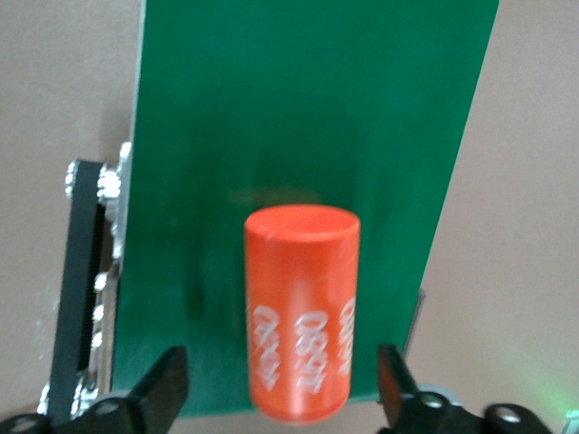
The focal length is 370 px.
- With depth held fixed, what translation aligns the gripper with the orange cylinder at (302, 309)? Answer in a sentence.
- Getting the TCP in line with the orange cylinder at (302, 309) takes 0.8 centimetres to the right and 3.0 centimetres up.
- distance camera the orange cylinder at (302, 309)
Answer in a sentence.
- The camera sees the orange cylinder at (302, 309) at a depth of 13.9 centimetres.
